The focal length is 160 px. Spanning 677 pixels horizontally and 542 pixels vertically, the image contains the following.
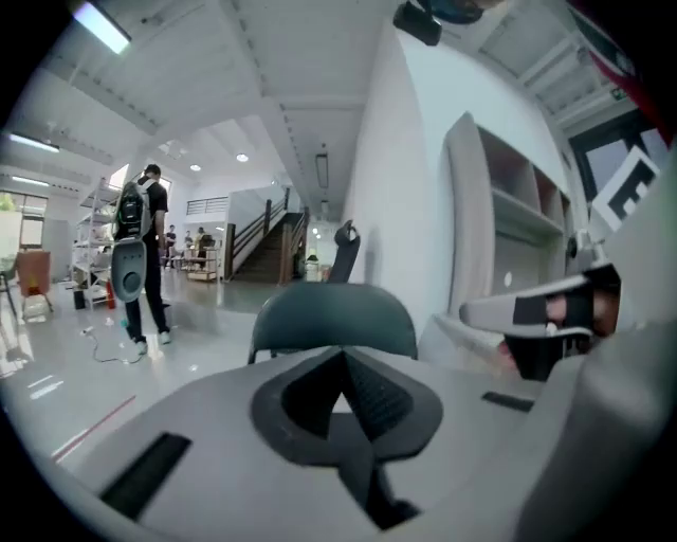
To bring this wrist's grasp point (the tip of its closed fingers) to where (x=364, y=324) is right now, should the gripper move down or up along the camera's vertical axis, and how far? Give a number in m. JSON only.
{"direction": "down", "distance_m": 0.081}

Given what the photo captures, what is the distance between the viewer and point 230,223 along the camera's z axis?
2985 millimetres

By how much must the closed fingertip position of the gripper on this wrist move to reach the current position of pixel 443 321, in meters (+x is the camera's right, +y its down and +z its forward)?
(0.263, 0.074, 0.253)

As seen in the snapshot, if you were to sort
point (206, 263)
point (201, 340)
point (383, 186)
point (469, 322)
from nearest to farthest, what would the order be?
point (469, 322)
point (383, 186)
point (201, 340)
point (206, 263)

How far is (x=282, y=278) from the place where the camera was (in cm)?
312.1

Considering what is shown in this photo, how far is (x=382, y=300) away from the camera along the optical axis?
1.345 feet

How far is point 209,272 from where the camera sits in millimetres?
2807

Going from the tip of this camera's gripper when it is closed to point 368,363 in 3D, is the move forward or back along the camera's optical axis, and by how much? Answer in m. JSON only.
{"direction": "back", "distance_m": 0.026}

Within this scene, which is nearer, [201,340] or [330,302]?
[330,302]

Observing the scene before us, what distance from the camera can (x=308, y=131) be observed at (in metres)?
1.917

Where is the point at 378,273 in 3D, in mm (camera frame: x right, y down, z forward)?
(231, 7, 937)

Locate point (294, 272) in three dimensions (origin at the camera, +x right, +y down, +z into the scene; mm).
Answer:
(-1194, 4, 4154)

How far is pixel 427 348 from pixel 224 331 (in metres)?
1.806

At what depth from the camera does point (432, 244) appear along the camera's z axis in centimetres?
41.4

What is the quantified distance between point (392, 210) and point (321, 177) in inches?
103.54

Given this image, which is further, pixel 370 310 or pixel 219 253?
pixel 219 253

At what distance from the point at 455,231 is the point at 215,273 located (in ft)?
13.039

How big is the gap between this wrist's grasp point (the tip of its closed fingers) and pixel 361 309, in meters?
0.302

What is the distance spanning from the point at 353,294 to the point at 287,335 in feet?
0.660

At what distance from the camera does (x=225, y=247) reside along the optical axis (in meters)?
2.978

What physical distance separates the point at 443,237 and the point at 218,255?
394.6 centimetres

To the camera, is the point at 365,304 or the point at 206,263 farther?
the point at 206,263

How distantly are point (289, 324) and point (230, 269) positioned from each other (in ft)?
11.732

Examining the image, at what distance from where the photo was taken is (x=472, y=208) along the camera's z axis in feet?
1.089

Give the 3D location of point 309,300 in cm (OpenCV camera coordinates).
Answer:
(-7.7, 7.1, 40.3)

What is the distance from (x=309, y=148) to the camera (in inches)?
91.11

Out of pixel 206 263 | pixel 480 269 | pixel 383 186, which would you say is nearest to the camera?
pixel 480 269
